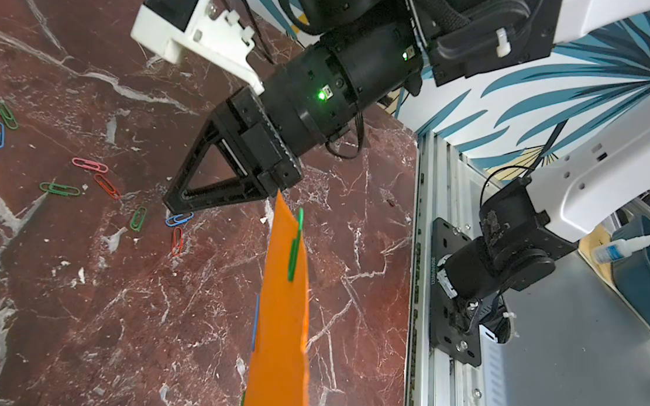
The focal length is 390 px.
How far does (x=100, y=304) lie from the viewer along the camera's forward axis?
0.27 m

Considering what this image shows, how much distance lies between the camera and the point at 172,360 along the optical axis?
279 millimetres

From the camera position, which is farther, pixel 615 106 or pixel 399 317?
pixel 615 106

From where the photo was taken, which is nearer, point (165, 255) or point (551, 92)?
point (165, 255)

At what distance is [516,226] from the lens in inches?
16.72

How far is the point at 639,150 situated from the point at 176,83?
0.45 m

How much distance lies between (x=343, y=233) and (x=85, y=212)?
273 millimetres

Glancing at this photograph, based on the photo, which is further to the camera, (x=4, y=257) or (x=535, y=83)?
(x=535, y=83)

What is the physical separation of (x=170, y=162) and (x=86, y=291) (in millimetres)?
150

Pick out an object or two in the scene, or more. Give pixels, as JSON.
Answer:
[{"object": "green wire paperclip", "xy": [293, 254]}]

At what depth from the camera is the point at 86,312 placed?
264mm

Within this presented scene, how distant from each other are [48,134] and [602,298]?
0.88m

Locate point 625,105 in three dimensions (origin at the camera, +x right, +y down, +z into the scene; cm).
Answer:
(46.7, -13.7, 68.5)

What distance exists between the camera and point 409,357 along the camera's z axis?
0.42m

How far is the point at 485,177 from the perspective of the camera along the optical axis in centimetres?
77.1

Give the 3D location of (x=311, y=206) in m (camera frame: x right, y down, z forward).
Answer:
(-0.018, 0.007, 0.465)

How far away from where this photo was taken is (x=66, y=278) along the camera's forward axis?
10.64 inches

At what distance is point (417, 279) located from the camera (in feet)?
1.64
